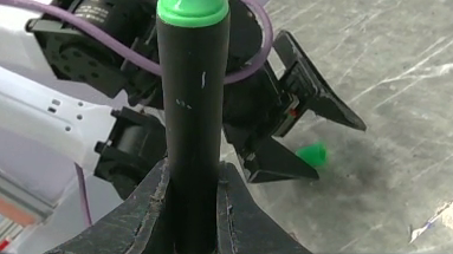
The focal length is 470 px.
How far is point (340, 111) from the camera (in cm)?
41.8
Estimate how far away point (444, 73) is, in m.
0.468
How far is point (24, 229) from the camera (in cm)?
87.0
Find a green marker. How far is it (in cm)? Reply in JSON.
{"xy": [194, 8], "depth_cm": 9.7}
